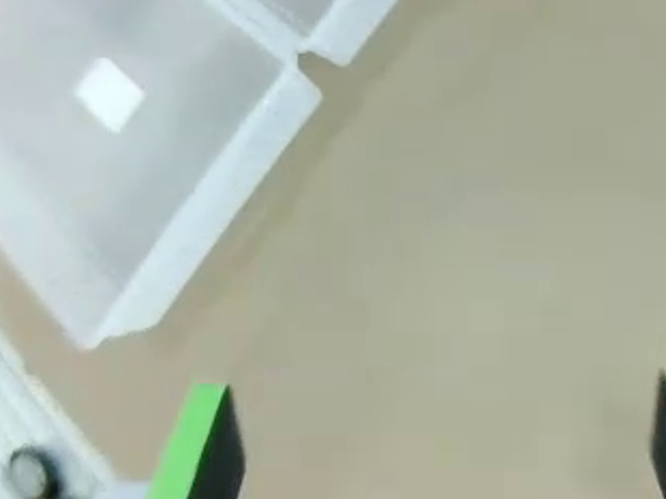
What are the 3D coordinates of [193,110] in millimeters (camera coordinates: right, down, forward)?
(-95, -92, 518)

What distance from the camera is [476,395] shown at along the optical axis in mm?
444

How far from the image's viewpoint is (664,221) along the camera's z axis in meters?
0.41

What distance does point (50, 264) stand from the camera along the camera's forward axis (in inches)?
19.52

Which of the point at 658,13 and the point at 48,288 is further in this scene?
the point at 48,288

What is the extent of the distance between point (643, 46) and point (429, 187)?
0.15 metres

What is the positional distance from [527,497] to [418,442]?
72 mm

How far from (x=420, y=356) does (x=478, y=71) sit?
0.570 feet

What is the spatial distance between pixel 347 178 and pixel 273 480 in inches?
7.78

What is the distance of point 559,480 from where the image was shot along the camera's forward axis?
0.42m

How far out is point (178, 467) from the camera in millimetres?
118

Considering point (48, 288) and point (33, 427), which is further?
point (33, 427)

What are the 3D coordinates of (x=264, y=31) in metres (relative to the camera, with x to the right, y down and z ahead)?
(-0.041, -0.124, 0.435)

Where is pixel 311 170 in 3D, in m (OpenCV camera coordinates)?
(-0.014, -0.049, 0.487)

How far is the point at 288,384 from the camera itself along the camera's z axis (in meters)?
0.48

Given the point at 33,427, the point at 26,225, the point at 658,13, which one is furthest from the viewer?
the point at 33,427

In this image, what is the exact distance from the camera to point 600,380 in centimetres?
41.9

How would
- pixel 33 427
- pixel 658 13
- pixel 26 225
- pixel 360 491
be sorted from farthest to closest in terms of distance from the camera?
pixel 33 427
pixel 26 225
pixel 360 491
pixel 658 13

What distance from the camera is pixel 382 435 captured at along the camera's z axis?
46.2cm

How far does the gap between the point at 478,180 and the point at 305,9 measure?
0.16 m

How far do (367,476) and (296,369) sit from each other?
0.08 metres

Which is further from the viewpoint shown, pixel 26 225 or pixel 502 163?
pixel 26 225

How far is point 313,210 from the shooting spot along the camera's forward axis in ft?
1.59
